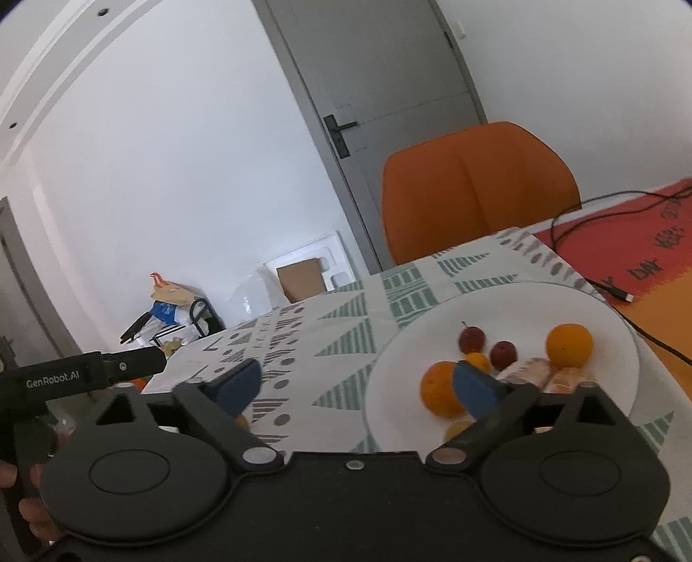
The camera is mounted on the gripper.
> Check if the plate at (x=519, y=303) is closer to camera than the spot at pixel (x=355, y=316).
Yes.
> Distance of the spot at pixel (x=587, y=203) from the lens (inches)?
Depth: 18.7 in.
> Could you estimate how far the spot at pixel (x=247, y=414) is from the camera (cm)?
I'd estimate 32.0 cm.
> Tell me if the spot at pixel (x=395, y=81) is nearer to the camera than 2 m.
Yes.
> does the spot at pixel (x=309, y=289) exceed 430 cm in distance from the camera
No.
